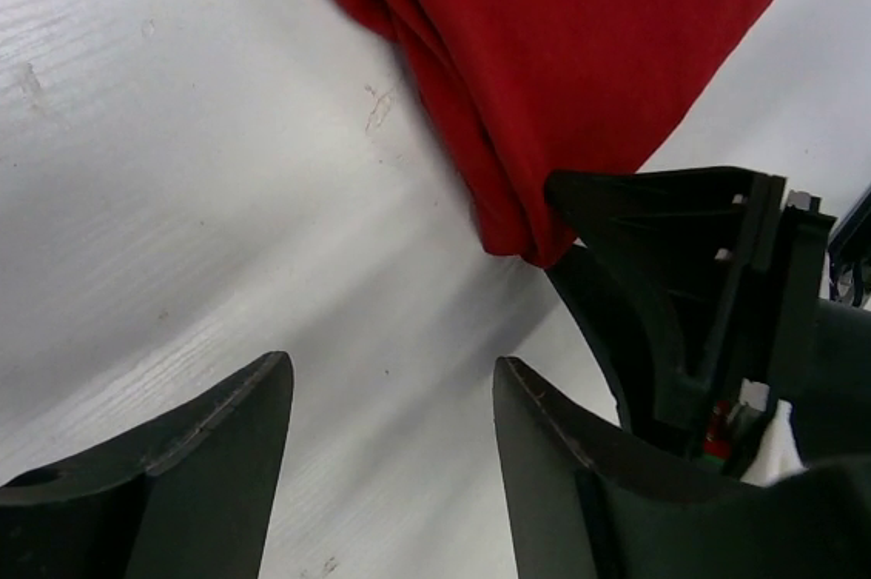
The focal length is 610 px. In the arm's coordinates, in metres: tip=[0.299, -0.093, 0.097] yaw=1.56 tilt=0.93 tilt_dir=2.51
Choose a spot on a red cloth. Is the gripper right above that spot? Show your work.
Red cloth: pixel (563, 42)
Where the gripper would land: (261, 317)
Offset right in the image ≈ 0.116 m
Offset up in the image ≈ 0.102 m
Image right, in the arm's axes = (cos(yaw), sin(yaw)) = (cos(1.56), sin(1.56)) = (0.011, 1.000)
Image up, in the arm's axes = (-sin(yaw), cos(yaw)) = (-1.000, 0.011)
Move = offset right × image right + offset up × image up = 0.116 × (0.011, 1.000) + 0.102 × (-1.000, 0.011) = (-0.101, 0.117) m
Target = tip + move = (0.299, -0.093) + (-0.101, 0.117) = (0.198, 0.024) m
Distance to move = √((-0.101)² + 0.117²) = 0.155 m
Lined up (within 0.02 m)? 0.155 ≥ 0.02, so no
